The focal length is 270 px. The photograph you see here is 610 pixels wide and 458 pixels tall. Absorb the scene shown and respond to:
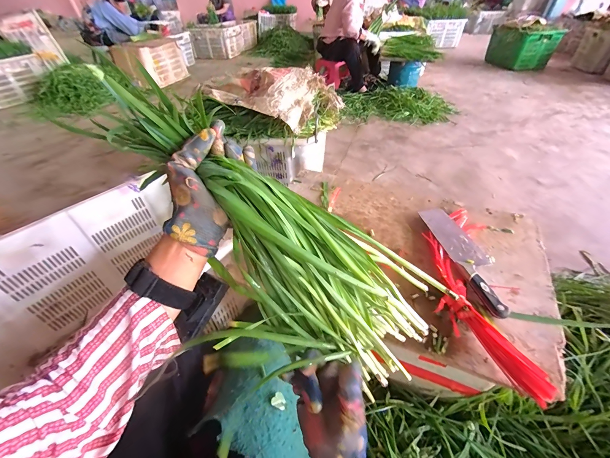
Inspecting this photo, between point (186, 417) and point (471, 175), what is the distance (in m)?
1.578

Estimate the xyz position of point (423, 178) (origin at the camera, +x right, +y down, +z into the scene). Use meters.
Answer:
(0.620, -0.264, 1.399)

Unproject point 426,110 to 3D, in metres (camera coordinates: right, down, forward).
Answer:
(0.915, -0.886, 2.001)

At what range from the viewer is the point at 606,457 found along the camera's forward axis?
1.675ft

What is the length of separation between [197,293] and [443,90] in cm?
278.1

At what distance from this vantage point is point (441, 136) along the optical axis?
5.846ft

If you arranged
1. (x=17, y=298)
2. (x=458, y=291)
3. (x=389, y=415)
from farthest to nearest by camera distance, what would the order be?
(x=17, y=298) → (x=389, y=415) → (x=458, y=291)

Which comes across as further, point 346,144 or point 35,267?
point 346,144

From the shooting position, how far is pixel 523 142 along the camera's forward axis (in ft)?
5.636

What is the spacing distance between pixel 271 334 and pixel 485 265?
1.603 ft

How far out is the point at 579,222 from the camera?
1.211 meters

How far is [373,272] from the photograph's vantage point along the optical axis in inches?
12.72

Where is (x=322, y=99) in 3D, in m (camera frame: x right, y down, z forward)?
(0.068, -0.498, 1.028)

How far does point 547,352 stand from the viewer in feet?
1.410

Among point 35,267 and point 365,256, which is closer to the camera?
point 365,256

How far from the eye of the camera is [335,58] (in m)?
2.255

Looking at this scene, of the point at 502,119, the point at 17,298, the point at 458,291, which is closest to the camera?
the point at 458,291

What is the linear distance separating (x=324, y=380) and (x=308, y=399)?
30 mm

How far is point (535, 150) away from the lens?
164.4 centimetres

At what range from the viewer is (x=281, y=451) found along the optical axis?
1.158ft

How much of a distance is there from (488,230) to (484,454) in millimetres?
459

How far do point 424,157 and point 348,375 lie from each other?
160.3 centimetres

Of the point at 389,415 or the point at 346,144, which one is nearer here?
the point at 389,415
